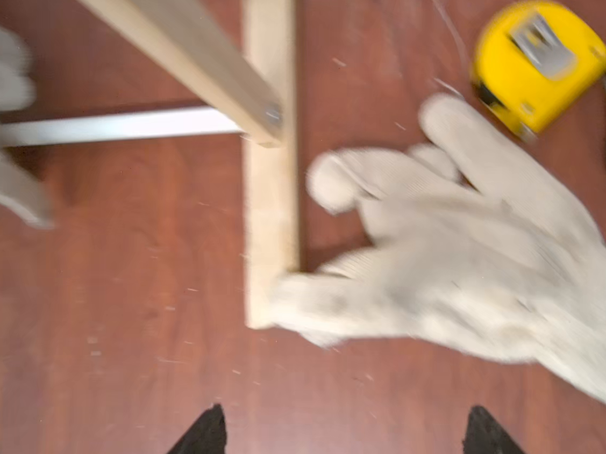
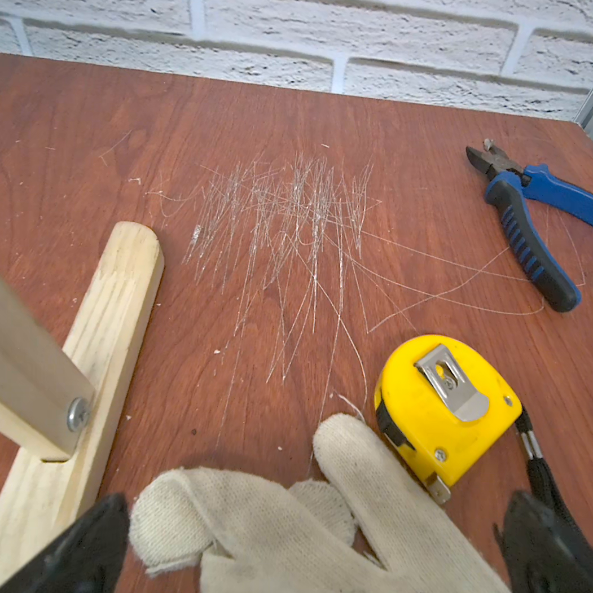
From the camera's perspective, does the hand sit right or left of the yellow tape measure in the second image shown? left
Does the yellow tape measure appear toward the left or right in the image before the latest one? right
